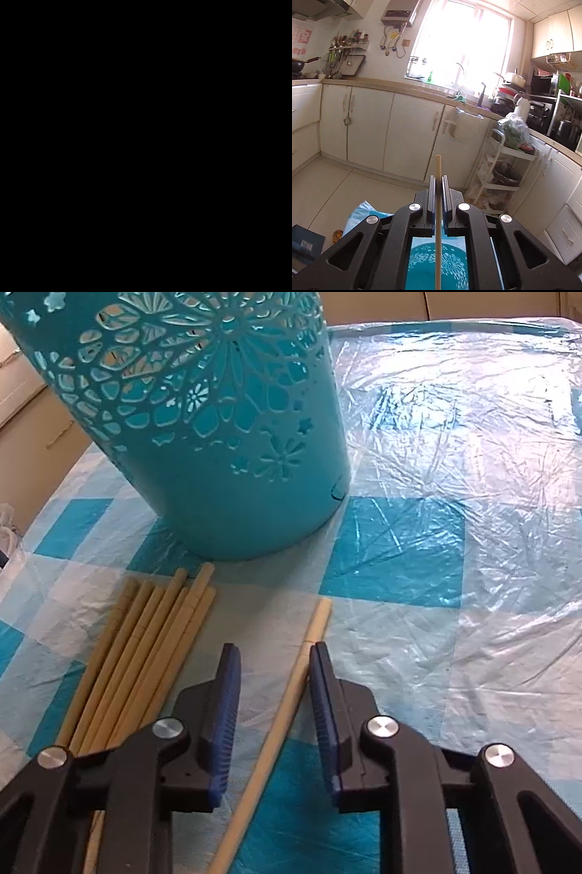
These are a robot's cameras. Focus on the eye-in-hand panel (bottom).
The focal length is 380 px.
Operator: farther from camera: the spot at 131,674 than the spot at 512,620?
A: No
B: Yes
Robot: B
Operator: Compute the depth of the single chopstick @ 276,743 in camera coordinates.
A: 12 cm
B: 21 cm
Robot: A
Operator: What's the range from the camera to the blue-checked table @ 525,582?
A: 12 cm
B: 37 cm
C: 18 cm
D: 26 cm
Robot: A
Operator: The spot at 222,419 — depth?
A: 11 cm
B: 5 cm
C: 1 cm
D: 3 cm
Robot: A
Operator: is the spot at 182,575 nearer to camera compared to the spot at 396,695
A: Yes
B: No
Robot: B
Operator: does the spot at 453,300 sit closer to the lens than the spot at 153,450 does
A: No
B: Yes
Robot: A
